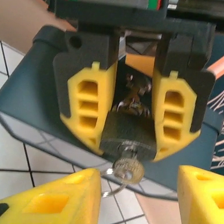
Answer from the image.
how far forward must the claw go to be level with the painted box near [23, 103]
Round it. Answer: 6 cm more.
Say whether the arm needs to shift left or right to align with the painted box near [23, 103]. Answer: That's left.
